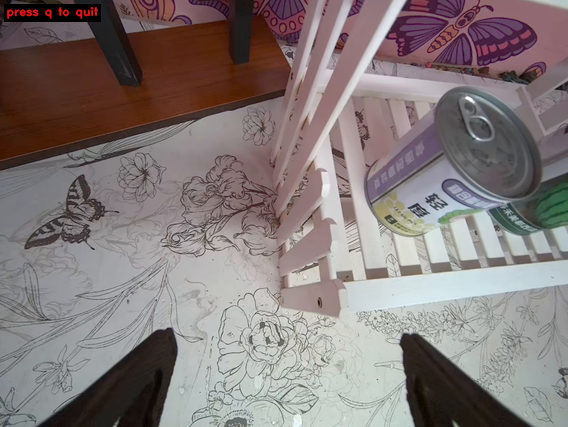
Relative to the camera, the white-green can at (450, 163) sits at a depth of 13 centimeters.
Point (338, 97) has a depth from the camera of 13 centimeters.
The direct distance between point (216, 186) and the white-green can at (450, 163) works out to 27 centimeters.
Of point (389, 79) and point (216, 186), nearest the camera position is point (389, 79).
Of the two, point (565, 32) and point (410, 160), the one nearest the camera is point (410, 160).
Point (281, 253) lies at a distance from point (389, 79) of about 23 centimeters.
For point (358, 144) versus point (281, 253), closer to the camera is point (358, 144).
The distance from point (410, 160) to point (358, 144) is 8 centimeters.
